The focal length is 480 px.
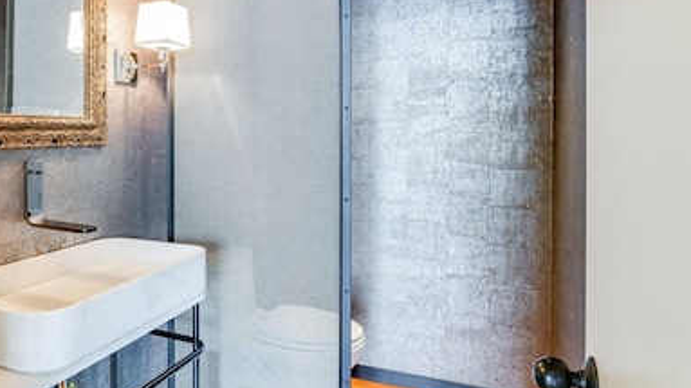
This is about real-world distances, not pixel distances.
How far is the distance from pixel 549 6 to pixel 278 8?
1.43 m

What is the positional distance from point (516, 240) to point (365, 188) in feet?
2.60

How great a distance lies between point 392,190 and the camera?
2704mm

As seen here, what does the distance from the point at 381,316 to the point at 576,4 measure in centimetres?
178

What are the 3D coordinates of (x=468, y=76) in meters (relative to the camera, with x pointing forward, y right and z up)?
(2.55, 0.61, 0.61)

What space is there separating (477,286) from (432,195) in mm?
506

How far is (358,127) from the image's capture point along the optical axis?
2.72 m

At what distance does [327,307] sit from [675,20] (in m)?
1.45

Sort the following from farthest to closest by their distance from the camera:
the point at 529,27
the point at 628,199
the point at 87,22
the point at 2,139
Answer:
the point at 529,27 → the point at 87,22 → the point at 2,139 → the point at 628,199

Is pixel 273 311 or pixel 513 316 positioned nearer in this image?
pixel 273 311

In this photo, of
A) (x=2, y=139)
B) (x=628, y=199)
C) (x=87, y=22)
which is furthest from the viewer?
(x=87, y=22)

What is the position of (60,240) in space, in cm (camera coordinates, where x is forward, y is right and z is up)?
(148, -95, -16)

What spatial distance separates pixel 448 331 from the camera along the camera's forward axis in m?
2.71

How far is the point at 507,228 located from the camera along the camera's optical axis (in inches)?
102

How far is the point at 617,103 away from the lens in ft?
2.24

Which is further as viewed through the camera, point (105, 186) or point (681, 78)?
point (105, 186)

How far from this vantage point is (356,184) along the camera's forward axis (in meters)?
2.76

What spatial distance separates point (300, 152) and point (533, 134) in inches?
51.9

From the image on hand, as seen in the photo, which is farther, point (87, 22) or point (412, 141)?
point (412, 141)

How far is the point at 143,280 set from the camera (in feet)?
4.13

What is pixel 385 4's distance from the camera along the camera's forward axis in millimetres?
2623

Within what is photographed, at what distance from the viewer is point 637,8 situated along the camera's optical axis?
60 cm

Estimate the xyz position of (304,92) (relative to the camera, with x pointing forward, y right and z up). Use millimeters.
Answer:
(1727, -160, 373)
